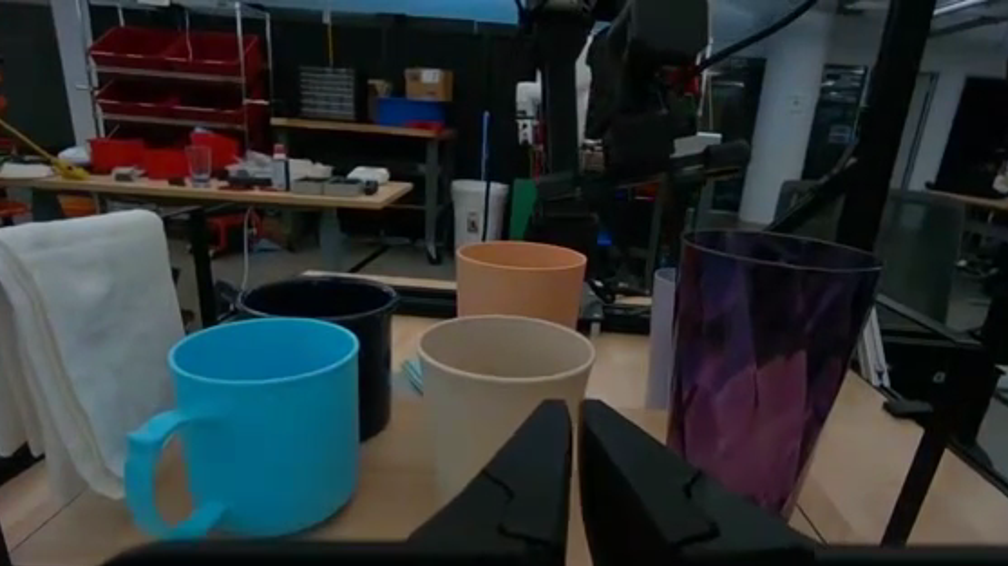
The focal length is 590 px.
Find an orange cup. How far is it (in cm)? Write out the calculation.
Pixel: (518, 277)
Edge pixels: (458, 275), (582, 288)
Apparent span = √((582 - 458)² + (288 - 275)²) = 125 px
Real span ≈ 7.3 cm
Distance = focal length × real span / apparent span = 590 × 7.3 / 125 = 34.5 cm
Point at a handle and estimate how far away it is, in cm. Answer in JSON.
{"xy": [149, 440], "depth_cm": 23.2}
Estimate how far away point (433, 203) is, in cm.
520.5
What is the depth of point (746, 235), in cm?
31.3
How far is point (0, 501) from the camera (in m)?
0.368
